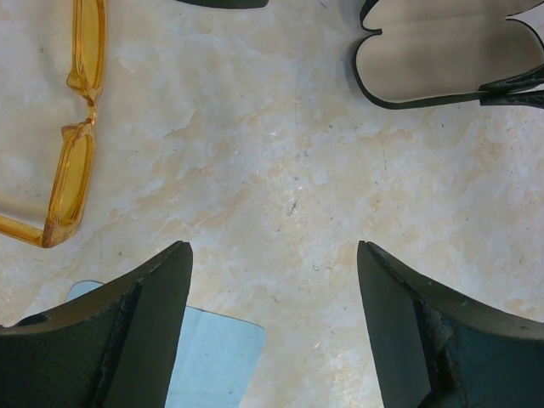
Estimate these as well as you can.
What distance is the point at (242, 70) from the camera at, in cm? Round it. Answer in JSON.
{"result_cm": 24}
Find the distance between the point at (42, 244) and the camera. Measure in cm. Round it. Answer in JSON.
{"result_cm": 18}
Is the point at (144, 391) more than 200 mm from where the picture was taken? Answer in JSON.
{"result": false}
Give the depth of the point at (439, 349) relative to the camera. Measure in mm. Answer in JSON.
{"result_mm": 75}
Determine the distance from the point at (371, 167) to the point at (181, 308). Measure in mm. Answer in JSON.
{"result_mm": 203}
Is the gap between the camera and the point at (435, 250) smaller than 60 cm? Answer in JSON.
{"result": true}
